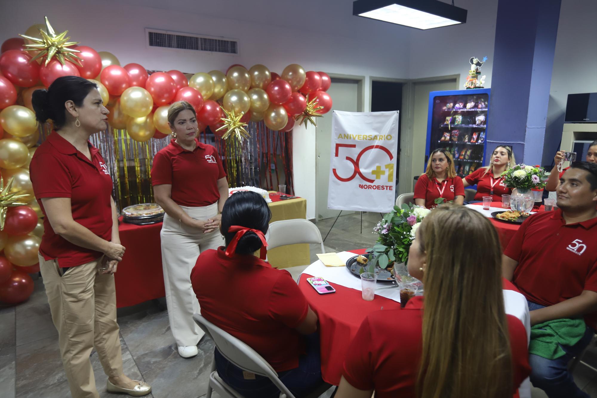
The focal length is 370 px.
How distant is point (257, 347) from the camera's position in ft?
4.39

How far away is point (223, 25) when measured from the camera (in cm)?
439

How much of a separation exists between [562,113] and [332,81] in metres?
3.34

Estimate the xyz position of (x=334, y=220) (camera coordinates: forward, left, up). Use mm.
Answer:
(5824, -566, -336)

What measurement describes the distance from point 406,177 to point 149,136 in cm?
495

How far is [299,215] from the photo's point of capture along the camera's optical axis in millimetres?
3805

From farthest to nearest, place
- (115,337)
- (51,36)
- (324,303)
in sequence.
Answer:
(51,36) > (115,337) > (324,303)

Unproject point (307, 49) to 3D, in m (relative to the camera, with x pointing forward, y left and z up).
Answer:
(5.15, -0.13, 2.10)

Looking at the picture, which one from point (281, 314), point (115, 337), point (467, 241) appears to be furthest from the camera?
point (115, 337)

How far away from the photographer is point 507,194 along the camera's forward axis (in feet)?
11.8

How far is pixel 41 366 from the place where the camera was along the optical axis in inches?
94.1

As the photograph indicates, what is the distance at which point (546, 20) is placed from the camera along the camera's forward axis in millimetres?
4203

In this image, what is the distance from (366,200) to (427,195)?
0.59 metres

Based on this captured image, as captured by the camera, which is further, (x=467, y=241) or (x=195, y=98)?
(x=195, y=98)

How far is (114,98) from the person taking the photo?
3248 mm

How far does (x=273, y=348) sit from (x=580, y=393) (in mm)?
1378

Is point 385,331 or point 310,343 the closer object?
point 385,331

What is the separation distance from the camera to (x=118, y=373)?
2061mm

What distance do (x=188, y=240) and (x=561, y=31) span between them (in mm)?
5682

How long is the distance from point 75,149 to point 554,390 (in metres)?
2.38

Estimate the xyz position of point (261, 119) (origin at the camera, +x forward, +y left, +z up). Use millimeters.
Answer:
(4246, 430, 923)

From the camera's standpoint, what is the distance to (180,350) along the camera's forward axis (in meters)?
2.49

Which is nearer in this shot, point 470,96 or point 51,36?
point 51,36
